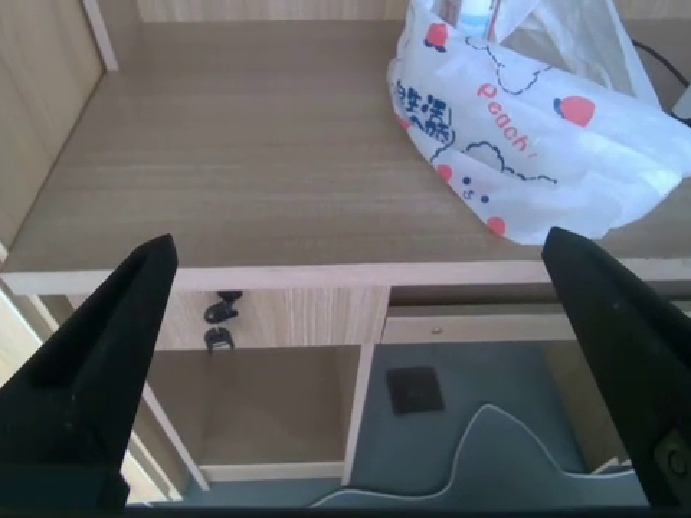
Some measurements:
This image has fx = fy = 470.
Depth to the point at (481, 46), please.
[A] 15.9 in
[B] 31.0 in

A

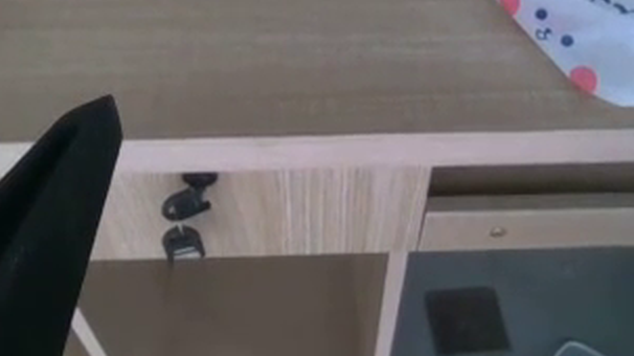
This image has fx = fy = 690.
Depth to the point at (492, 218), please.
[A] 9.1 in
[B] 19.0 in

B

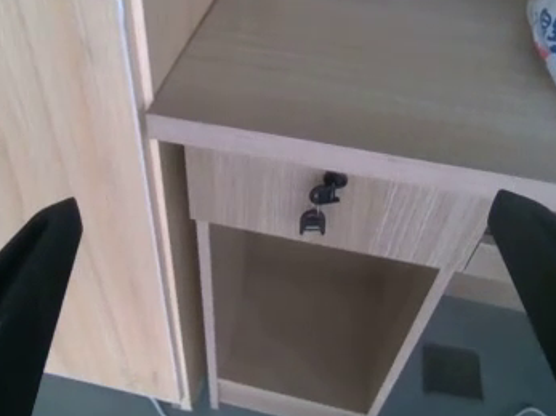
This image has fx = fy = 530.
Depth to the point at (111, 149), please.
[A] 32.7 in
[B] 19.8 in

B

